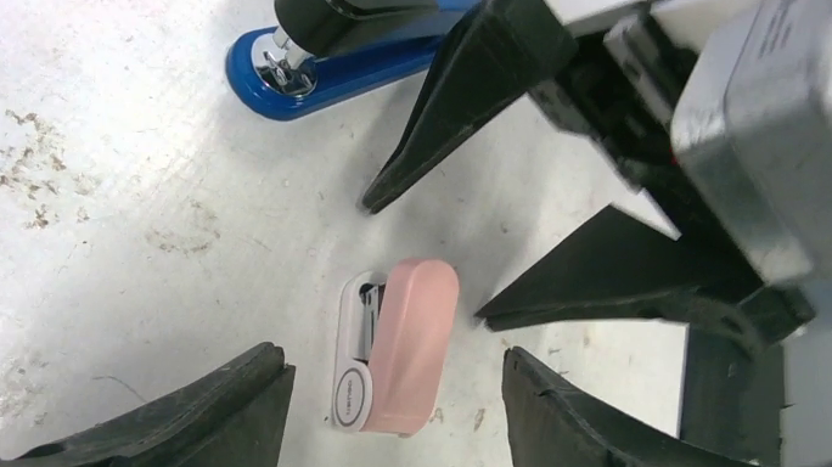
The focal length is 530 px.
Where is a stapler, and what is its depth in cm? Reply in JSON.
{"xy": [397, 315], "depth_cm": 17.9}
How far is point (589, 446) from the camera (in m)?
0.08
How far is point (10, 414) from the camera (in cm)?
14.4
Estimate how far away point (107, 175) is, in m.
0.17
